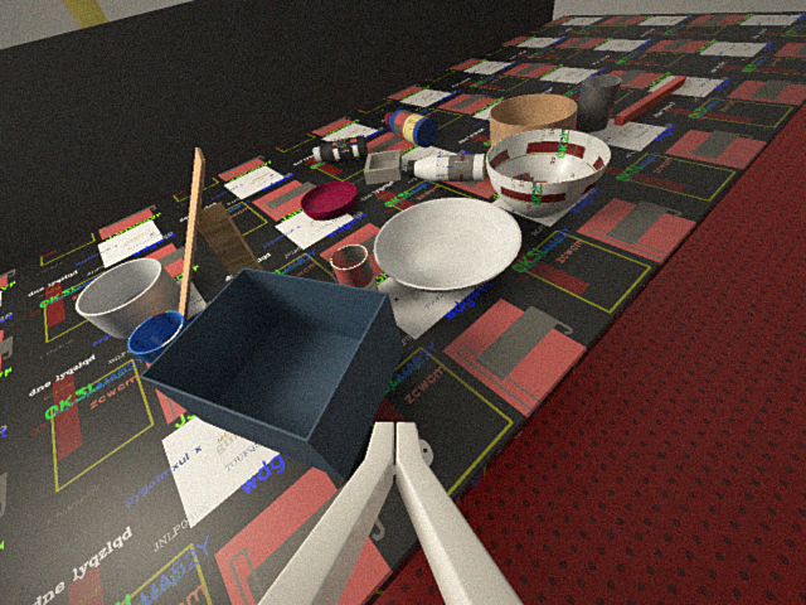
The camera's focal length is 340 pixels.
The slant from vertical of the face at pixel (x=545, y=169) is 37°.
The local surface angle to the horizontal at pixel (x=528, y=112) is 85°.
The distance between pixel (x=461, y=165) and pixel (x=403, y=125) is 0.221 m.
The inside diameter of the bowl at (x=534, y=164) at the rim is 0.150 m.
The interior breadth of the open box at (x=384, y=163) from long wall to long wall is 0.050 m.
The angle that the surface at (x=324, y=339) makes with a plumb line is 89°.
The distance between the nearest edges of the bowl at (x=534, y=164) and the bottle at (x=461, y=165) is 0.046 m.
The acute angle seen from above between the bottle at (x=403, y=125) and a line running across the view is 56°.
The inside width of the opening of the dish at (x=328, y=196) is 0.100 m.
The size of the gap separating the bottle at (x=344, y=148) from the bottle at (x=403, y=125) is 0.069 m.
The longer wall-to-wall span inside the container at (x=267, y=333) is 0.170 m.
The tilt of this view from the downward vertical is 43°.
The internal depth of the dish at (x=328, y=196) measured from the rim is 0.015 m.
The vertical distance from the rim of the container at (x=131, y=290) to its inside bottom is 0.048 m.
